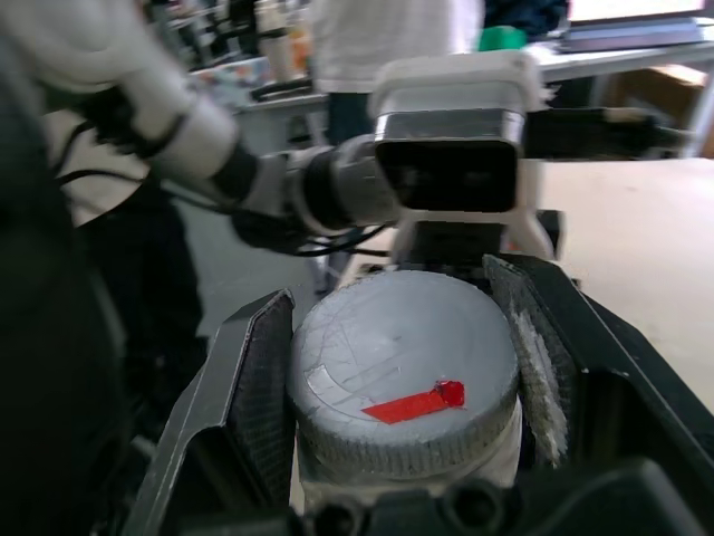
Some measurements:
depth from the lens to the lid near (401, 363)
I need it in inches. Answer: Somewhere near 3.2 inches.
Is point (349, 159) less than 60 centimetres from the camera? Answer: Yes
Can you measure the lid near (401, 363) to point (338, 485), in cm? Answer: Roughly 2.5 centimetres.
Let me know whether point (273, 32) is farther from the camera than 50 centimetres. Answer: Yes
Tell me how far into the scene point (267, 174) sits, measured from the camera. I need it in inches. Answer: Estimated at 12.8 inches.
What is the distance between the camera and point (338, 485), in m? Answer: About 0.079 metres.
